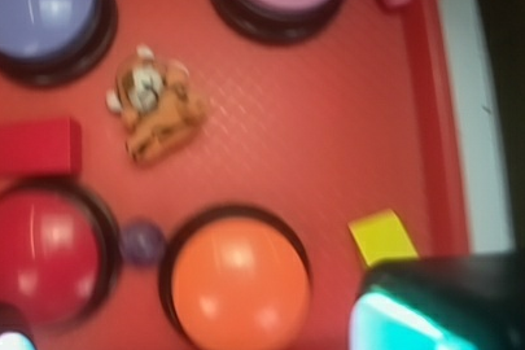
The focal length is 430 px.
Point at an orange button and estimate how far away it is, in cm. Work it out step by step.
Pixel: (239, 275)
Opposite edges: (171, 289), (309, 289)
Apparent size = 309 - 171 = 138 px
True size ~ 7.1 cm
Depth = focal length * true size / apparent size = 430 * 7.1 / 138 = 22.1 cm
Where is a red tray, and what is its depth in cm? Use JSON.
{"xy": [328, 132], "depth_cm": 25.4}
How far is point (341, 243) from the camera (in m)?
0.249
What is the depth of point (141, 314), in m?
0.242
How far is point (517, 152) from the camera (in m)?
0.261
